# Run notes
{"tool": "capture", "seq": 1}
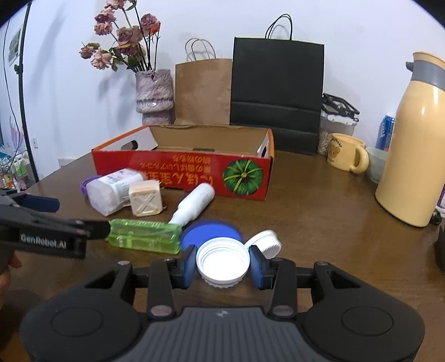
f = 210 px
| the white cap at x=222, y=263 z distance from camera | 5.3 inches |
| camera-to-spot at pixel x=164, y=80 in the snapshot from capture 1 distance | 22.8 inches |
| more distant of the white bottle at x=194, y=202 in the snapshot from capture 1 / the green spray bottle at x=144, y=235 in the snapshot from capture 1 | the white bottle |
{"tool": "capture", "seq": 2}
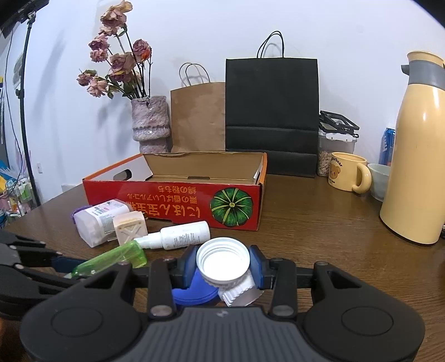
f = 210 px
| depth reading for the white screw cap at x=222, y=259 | 5.4 inches |
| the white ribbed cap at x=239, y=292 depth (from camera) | 5.2 inches |
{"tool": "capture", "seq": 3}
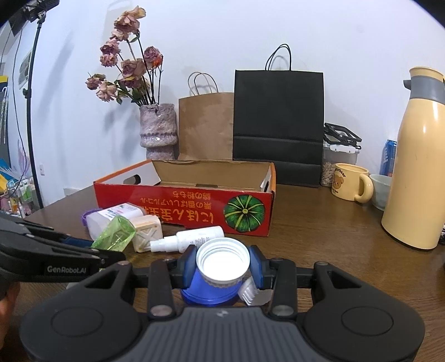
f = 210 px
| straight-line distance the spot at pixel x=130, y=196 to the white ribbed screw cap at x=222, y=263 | 10.1 inches |
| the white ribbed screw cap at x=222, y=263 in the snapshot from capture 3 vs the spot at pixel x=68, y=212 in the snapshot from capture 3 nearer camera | the white ribbed screw cap at x=222, y=263 in the snapshot from capture 3 |
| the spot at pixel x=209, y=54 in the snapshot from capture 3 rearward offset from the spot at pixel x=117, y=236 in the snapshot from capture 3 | 15.8 inches |
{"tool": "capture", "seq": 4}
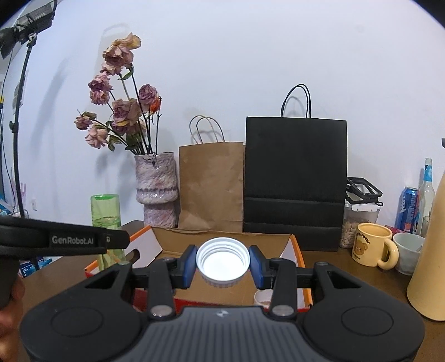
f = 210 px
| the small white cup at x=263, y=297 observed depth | 11.7 inches |
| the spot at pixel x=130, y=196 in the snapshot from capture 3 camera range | 13.0 inches |
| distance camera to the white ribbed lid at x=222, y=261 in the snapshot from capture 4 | 5.4 inches |
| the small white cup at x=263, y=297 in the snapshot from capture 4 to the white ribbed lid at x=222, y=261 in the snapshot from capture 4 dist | 8.0 inches |
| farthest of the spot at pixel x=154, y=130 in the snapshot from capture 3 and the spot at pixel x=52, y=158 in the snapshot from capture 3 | the spot at pixel x=52, y=158 in the snapshot from capture 3 |
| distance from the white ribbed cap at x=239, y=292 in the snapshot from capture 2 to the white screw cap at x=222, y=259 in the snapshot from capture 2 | 1.0 inches |
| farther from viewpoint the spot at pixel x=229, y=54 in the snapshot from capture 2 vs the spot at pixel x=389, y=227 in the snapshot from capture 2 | the spot at pixel x=229, y=54 in the snapshot from capture 2 |
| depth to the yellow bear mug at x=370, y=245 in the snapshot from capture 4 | 14.5 inches |
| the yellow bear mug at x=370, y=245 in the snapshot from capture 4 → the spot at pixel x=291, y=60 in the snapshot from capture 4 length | 21.8 inches |
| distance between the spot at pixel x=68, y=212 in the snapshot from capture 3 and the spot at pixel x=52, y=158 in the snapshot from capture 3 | 44.8 inches |
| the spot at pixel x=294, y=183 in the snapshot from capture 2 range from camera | 19.3 inches |
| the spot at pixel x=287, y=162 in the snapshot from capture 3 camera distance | 21.6 inches |
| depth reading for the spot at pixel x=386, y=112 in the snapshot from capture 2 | 18.5 inches |
